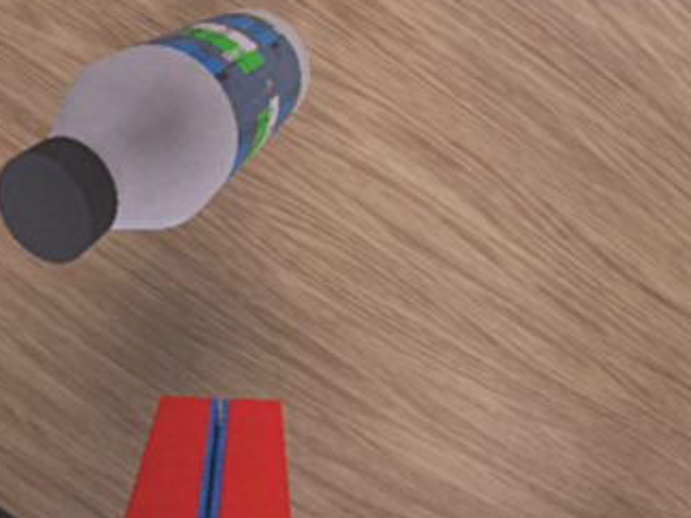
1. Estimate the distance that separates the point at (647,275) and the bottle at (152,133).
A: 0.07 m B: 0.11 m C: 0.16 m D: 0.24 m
D
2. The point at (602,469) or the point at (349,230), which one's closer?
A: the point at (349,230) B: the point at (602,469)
A
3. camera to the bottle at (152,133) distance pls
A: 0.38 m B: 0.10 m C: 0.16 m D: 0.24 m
C
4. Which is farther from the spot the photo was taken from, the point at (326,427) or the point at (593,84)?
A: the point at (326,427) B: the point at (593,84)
A
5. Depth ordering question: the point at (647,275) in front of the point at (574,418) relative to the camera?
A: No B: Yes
B
